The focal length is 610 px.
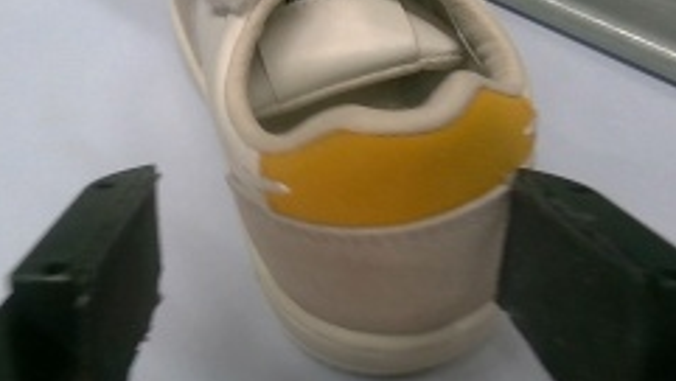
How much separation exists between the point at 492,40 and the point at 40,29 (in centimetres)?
16.5

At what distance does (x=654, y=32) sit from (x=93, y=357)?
0.19 metres

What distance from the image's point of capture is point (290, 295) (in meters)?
0.12

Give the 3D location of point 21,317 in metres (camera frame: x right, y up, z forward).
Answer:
(-0.036, -0.015, 0.066)

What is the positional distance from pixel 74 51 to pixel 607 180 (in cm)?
16.6

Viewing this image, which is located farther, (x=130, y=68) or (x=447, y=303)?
(x=130, y=68)

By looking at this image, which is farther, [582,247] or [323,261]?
[323,261]

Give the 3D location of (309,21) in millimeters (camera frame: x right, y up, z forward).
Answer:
(-5, 27, 97)

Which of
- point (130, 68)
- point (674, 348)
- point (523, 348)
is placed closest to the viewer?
point (674, 348)

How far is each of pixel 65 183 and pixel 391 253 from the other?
0.10 meters

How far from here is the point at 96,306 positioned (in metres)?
0.07

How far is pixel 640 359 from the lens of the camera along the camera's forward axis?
71mm

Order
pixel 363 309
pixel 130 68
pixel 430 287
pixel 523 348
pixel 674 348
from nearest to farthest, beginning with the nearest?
pixel 674 348
pixel 430 287
pixel 363 309
pixel 523 348
pixel 130 68

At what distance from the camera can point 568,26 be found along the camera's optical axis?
20.1 cm

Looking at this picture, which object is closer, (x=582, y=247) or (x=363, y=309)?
(x=582, y=247)

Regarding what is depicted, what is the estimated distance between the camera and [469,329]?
12.6 centimetres

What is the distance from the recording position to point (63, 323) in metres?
0.07

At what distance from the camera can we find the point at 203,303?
0.14 m

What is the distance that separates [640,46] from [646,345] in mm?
147

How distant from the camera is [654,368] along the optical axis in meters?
0.07

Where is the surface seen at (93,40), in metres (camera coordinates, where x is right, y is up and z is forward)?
(-0.082, 0.051, 0.197)

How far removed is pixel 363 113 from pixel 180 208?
8.1 cm

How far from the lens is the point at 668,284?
6.9 cm
